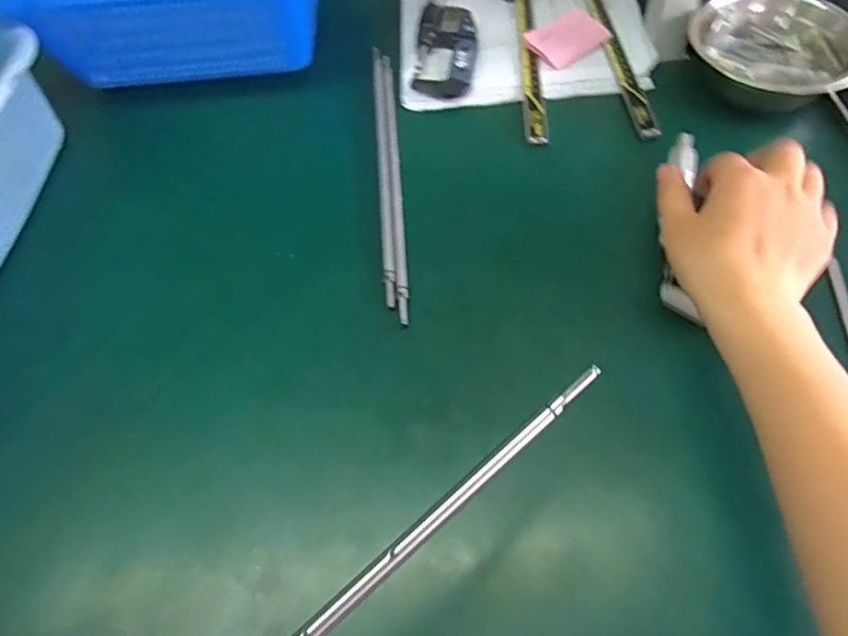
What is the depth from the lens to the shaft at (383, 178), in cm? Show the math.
Opposite edges: (378, 49), (390, 310)
Actual span parallel to the image plane ≈ 20.7 cm
Apparent span = sqrt((390 - 378)^2 + (310 - 49)^2) = 261 px
Focal length ≈ 590 px
Distance from the camera = focal length * actual span / apparent span = 590 * 20.7 / 261 = 46.8 cm
